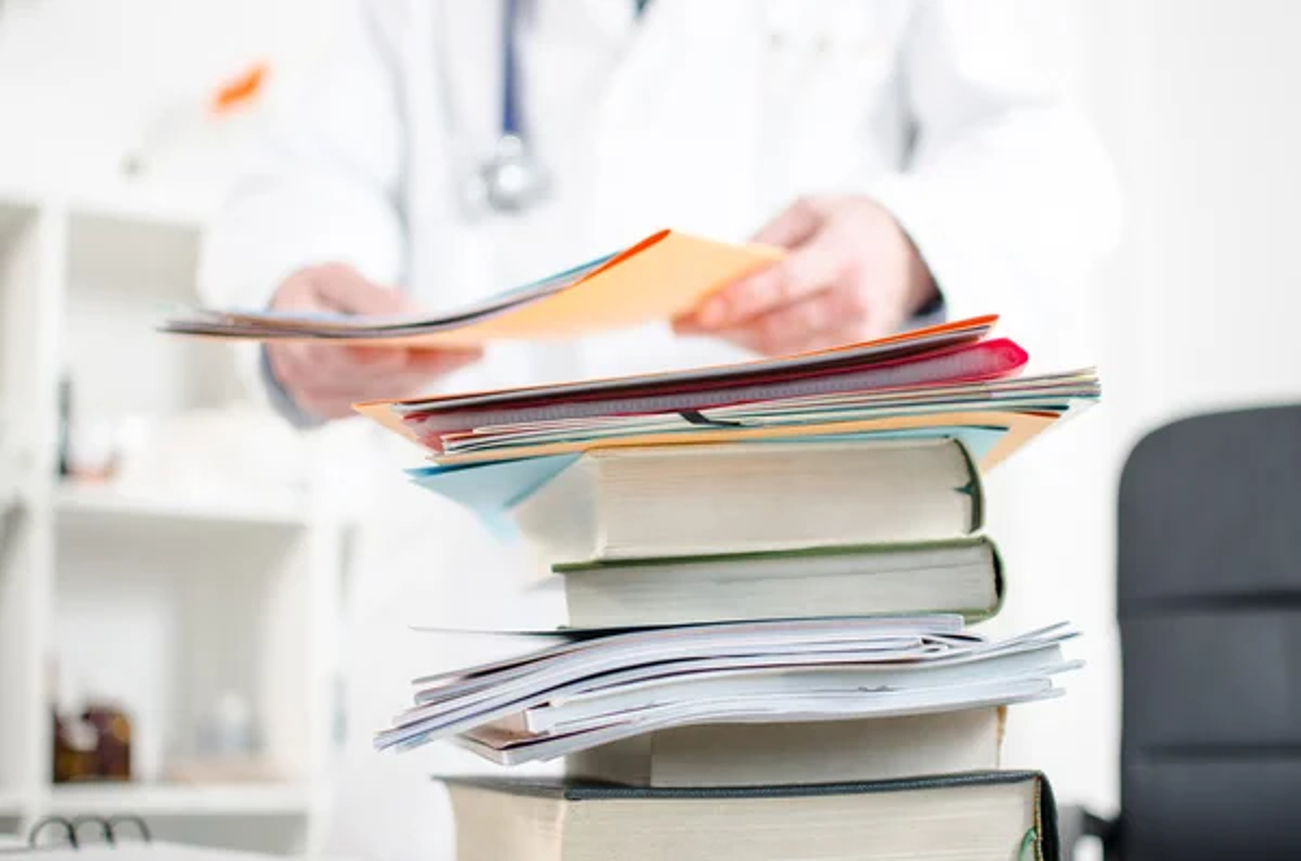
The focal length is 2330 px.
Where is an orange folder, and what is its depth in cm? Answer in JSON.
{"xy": [527, 313], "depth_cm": 105.4}
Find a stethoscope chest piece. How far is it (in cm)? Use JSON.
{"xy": [508, 178], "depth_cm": 161.2}
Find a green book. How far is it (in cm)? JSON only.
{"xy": [788, 584], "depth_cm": 87.3}
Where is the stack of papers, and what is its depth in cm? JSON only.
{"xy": [742, 408], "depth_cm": 84.9}
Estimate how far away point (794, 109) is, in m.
1.647
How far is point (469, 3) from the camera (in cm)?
167.8
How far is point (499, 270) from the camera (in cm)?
166.5
